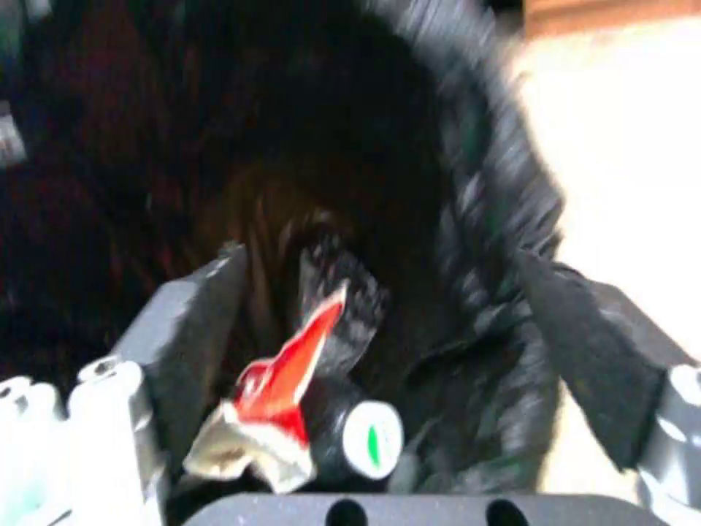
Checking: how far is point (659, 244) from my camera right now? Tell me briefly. Close to 0.435 m.
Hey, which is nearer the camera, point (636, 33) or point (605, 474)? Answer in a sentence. It's point (605, 474).
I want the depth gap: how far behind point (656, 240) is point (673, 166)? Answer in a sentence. Point (673, 166) sits 0.073 m further back.
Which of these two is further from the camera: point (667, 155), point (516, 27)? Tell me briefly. Looks like point (516, 27).
